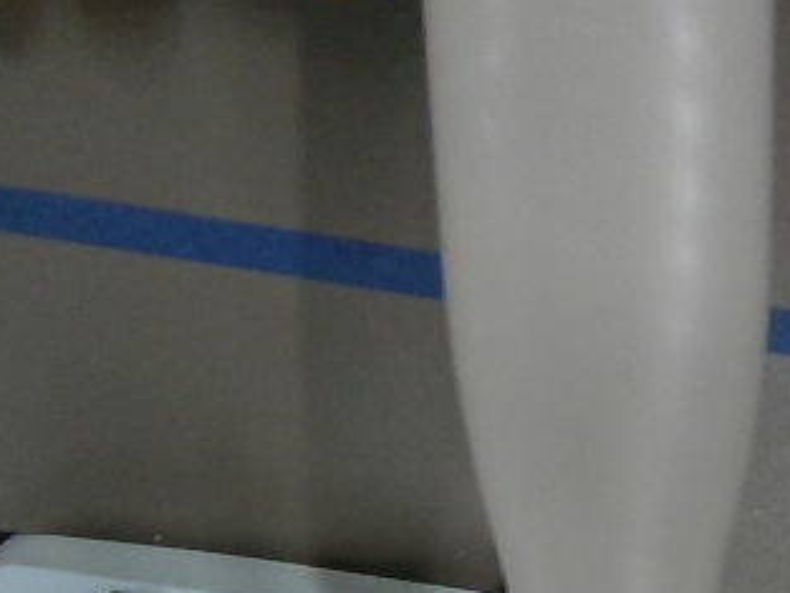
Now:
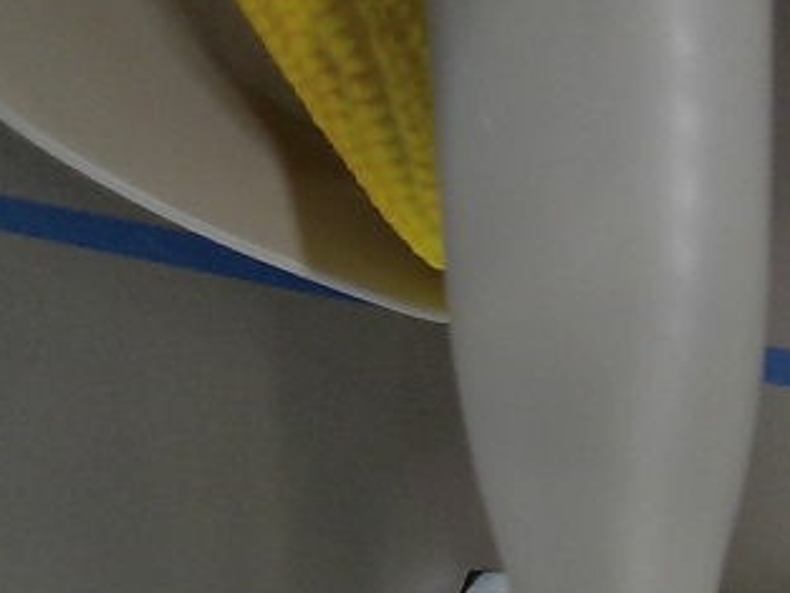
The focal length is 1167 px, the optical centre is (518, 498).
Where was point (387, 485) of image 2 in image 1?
out of view
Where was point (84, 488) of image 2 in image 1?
out of view
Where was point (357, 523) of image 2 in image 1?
out of view
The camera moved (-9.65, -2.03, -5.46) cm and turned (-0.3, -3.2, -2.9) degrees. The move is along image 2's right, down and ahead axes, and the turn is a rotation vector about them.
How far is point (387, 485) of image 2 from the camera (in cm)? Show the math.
Match in image 1: out of view, so can't triangulate
Depth: about 32.7 cm
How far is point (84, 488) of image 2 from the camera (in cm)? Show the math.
Match in image 1: out of view, so can't triangulate
Depth: about 34.4 cm
